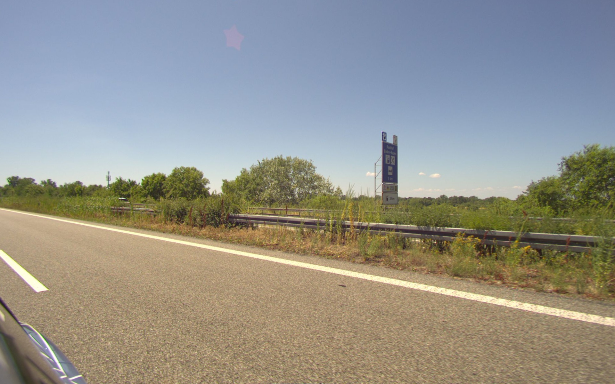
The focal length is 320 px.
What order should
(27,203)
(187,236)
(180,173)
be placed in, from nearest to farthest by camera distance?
(187,236) → (27,203) → (180,173)

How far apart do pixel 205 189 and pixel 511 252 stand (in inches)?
3054

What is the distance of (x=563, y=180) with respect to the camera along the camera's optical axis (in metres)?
29.4

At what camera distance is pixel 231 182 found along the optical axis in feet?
178

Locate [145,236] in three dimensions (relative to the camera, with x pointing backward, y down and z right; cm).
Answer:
(-1167, 164, -576)

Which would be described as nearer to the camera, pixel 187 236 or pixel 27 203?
pixel 187 236

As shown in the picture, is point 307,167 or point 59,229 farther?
point 307,167

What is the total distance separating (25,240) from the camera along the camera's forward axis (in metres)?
11.3

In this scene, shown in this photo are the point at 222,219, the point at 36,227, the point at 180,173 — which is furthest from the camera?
the point at 180,173

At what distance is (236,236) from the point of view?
1098 cm

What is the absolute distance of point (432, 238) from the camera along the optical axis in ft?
24.4

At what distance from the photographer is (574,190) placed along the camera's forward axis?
26894 millimetres

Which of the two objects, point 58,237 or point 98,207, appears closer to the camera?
point 58,237

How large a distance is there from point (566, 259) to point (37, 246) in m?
13.4

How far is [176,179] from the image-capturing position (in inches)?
2549

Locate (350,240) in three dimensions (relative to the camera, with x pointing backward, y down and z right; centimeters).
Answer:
(-929, 139, 140)

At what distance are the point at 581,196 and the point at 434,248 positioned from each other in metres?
27.6

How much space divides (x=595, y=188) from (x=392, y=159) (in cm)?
1607

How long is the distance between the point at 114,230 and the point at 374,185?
2214 centimetres

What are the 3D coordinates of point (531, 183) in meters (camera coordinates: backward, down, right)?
(-28.07, -0.67, 20.08)

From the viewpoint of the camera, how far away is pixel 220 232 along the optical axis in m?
12.2

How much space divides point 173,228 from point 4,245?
5.12 meters

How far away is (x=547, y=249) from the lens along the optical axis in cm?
574
